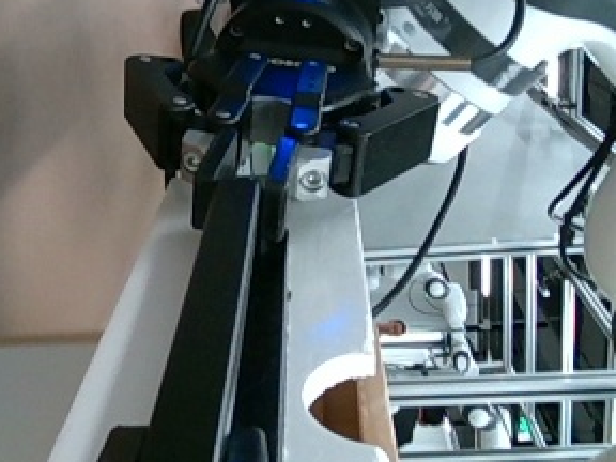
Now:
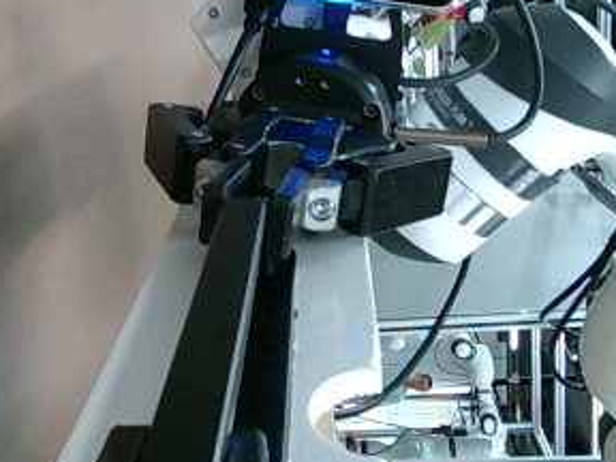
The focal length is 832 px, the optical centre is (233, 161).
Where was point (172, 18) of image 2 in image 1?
out of view
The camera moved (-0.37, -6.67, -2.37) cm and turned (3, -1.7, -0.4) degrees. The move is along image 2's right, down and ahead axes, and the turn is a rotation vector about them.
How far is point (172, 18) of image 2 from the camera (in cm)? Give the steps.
In image 1: out of view, so can't triangulate
Depth ≈ 99.9 cm
